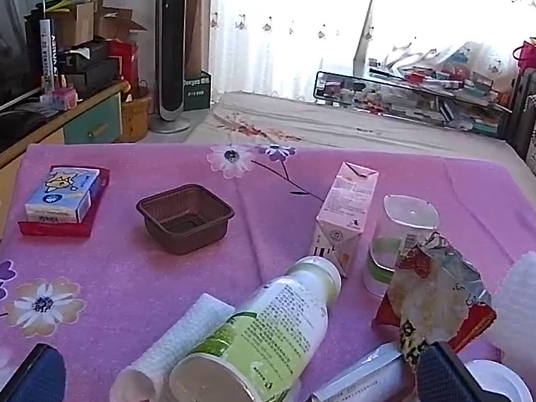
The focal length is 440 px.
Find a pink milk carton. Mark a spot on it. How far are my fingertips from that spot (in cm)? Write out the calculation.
Where the fingertips would meet: pixel (233, 343), depth ≈ 13.1 cm
Pink milk carton: pixel (345, 207), depth ≈ 35.5 cm
Ahead = object depth − fingertip depth = 35.5 − 13.1 = 22.4 cm
Right of the fingertips ≈ 9.3 cm
Down from the fingertips ≈ -5.4 cm
Distance = √(ahead² + right² + down²) = √(22.4² + 9.3² + (-5.4)²) = 24.8 cm
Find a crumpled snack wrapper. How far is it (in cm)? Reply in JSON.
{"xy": [434, 295], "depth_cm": 24.3}
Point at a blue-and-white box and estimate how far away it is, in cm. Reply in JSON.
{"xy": [65, 200], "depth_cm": 37.6}
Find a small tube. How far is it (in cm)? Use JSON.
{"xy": [356, 391], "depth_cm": 23.7}
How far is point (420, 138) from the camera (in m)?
2.158
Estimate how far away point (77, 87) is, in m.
1.839
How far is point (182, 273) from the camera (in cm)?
35.0
